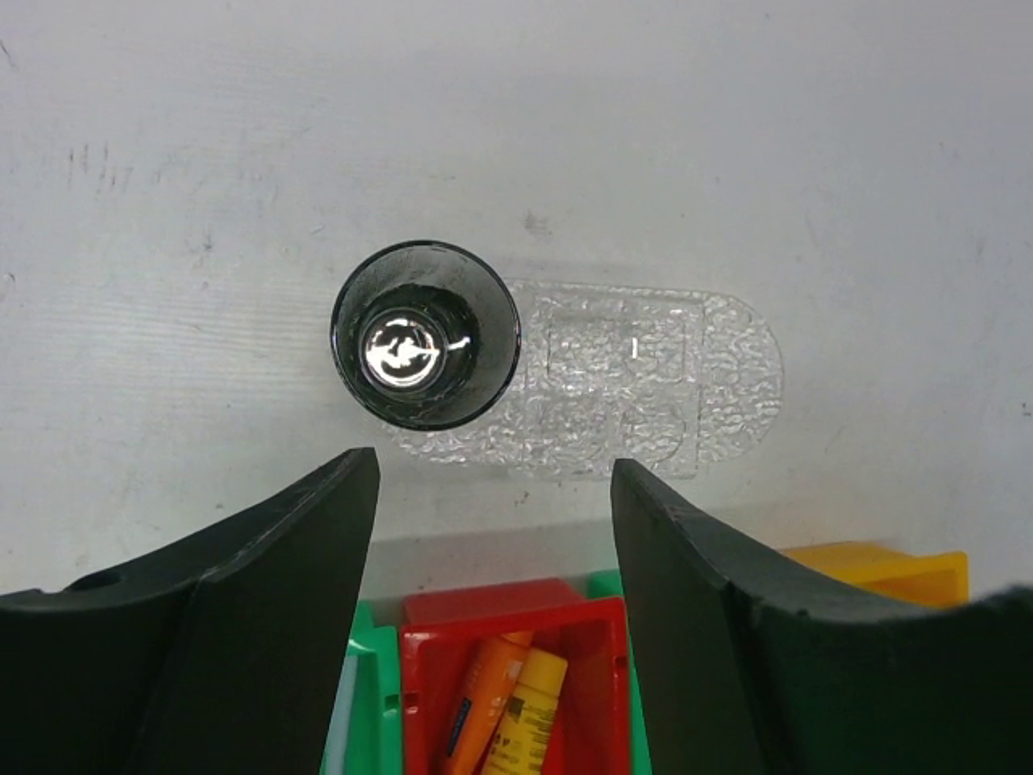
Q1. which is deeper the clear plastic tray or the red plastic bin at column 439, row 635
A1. the clear plastic tray

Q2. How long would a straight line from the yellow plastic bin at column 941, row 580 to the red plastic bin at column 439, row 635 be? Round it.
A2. 0.33 m

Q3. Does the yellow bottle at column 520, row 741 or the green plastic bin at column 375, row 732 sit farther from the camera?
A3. the yellow bottle

